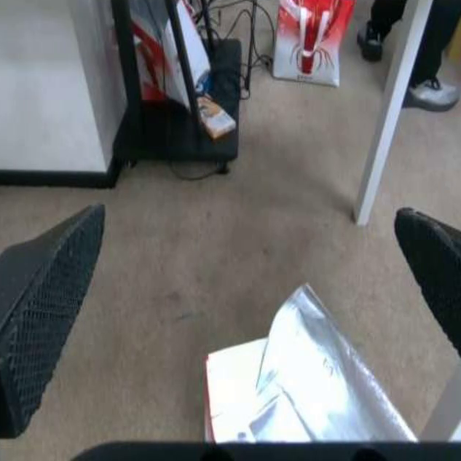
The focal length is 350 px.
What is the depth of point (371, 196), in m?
0.99
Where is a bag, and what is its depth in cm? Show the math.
Position in the image: (312, 19)
Opposite edges: (276, 34), (341, 40)
Size in the image = √((341 − 276)² + (40 − 34)²) = 65 px
True size ≈ 25.6 cm
Depth = focal length × true size / size in the image = 350 × 25.6 / 65 = 137.8 cm
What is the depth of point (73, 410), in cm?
74.1
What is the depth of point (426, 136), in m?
1.31
